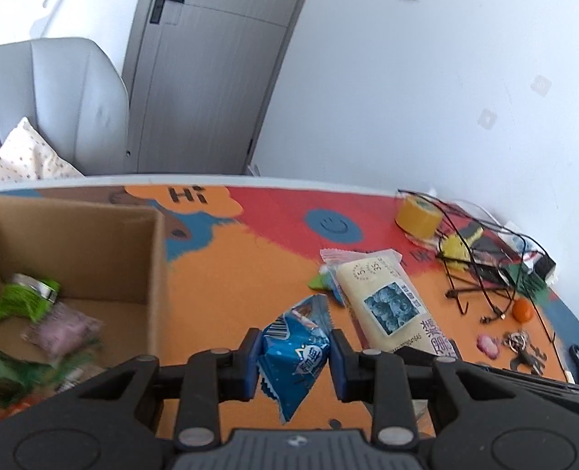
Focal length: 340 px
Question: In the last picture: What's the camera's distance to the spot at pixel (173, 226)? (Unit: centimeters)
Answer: 40.2

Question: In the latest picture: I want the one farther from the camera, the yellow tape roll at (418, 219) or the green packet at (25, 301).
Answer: yellow tape roll

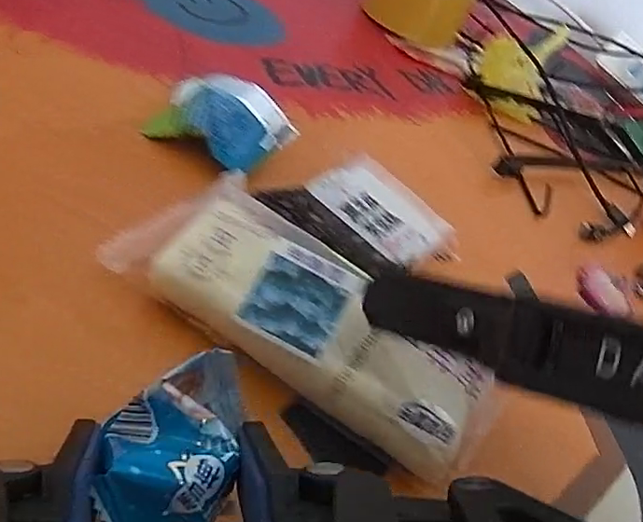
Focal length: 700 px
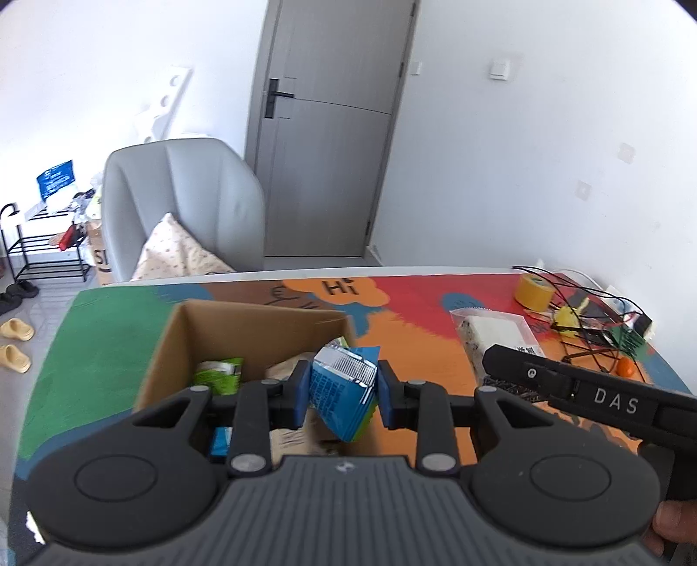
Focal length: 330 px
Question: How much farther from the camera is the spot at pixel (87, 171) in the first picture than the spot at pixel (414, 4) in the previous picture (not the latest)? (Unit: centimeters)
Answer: 27.6

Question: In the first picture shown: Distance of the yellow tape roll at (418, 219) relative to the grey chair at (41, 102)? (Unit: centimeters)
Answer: 89.4

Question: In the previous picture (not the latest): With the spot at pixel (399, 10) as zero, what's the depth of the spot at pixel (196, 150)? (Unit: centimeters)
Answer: -20.8

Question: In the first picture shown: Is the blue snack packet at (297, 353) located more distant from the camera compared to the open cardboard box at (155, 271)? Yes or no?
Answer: No

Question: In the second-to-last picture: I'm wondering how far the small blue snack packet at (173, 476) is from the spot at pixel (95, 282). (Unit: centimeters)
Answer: 11.9

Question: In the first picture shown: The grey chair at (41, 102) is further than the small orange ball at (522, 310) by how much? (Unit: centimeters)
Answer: 15.9

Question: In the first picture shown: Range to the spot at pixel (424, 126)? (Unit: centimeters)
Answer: 104.2

